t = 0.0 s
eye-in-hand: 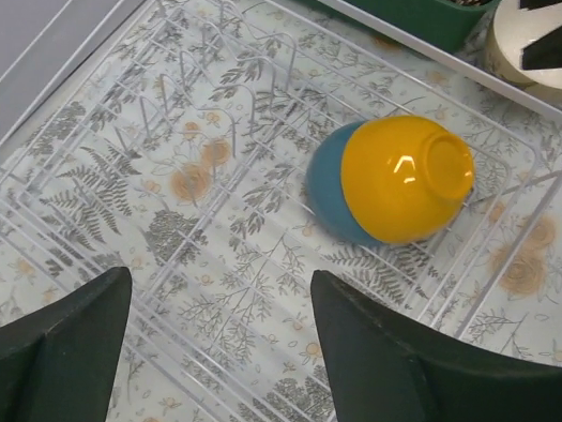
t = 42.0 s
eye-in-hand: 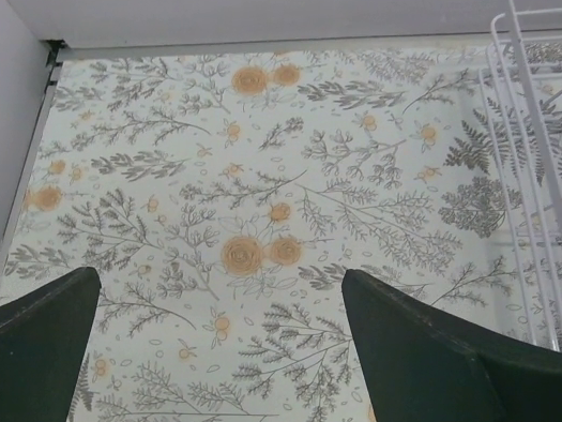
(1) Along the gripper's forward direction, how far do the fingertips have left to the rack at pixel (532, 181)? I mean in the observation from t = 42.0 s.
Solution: 184 millimeters
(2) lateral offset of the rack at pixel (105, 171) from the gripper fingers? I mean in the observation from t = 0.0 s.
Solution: 127 millimeters left
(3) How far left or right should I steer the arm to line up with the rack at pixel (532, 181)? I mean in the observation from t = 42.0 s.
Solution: 271 millimeters right
